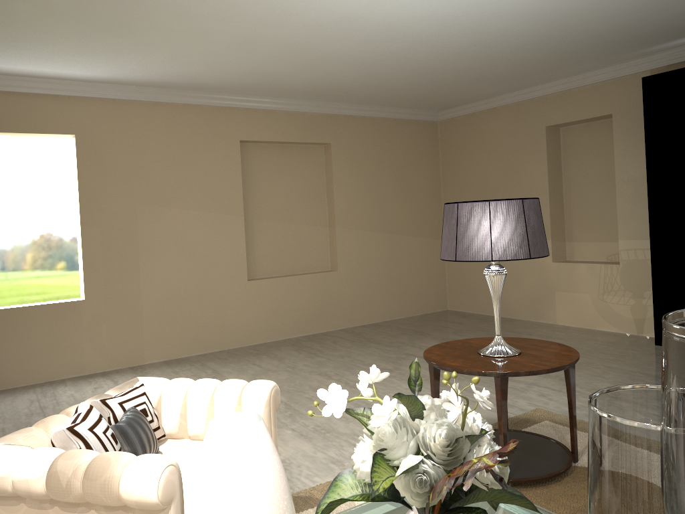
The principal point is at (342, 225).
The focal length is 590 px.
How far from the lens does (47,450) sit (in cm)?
163

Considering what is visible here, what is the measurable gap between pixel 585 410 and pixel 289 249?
3414 millimetres

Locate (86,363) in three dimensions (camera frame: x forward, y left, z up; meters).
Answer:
(4.80, 2.07, -1.12)

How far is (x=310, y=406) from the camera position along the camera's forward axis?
366 cm

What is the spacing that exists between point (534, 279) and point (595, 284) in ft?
2.22

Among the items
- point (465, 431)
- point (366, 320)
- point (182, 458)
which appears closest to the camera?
point (465, 431)

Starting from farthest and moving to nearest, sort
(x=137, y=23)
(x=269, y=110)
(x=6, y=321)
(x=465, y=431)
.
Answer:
(x=269, y=110) → (x=6, y=321) → (x=137, y=23) → (x=465, y=431)

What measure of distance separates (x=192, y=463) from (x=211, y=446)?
774mm

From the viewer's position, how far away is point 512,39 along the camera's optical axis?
426 centimetres

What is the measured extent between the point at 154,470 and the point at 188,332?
3.90 metres

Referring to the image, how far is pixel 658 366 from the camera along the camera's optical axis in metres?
4.12

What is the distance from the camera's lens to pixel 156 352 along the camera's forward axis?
201 inches

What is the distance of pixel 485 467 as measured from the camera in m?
1.07

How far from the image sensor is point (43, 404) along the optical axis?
402 cm

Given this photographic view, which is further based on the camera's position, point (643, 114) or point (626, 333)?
point (626, 333)

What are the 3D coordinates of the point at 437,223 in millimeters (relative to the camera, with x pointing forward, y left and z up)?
(6993, -1117, 16)

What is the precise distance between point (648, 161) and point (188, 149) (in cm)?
387

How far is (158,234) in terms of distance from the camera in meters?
5.15

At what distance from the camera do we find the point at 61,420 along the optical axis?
6.28 feet

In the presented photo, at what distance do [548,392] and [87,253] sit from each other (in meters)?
3.63

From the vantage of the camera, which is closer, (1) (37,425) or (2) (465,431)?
(2) (465,431)

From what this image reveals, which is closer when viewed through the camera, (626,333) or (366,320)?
(626,333)

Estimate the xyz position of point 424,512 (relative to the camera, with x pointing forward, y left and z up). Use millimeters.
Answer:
(1324, -183, -642)
